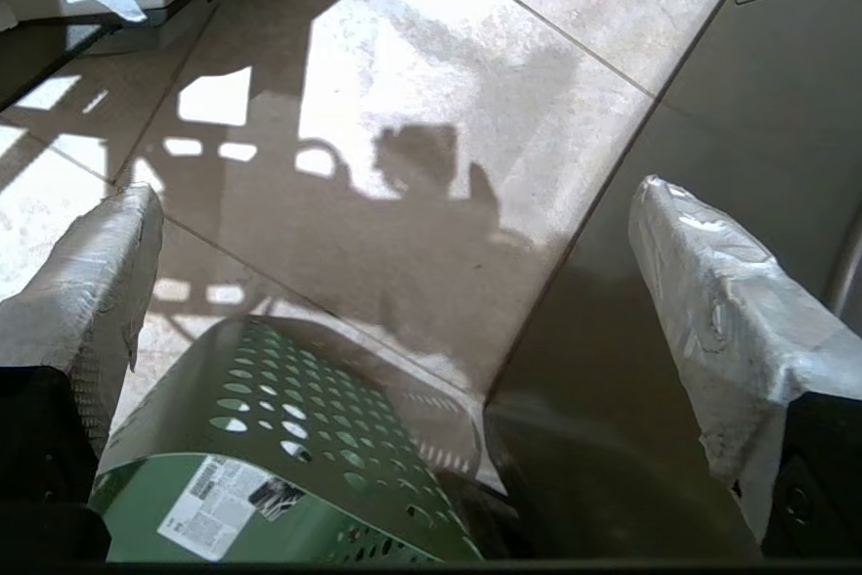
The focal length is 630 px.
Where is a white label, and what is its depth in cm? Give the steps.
Position in the image: (209, 514)
Edge pixels: (186, 486), (244, 524)
Span in pixels = √((244 − 186)² + (524 − 486)²) = 69 px
Physical span ≈ 7.3 cm
Depth = focal length × physical span ÷ span in pixels = 630 × 7.3 ÷ 69 = 66.7 cm
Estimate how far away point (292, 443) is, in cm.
36.0
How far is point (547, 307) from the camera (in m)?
0.599
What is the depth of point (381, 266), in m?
0.635
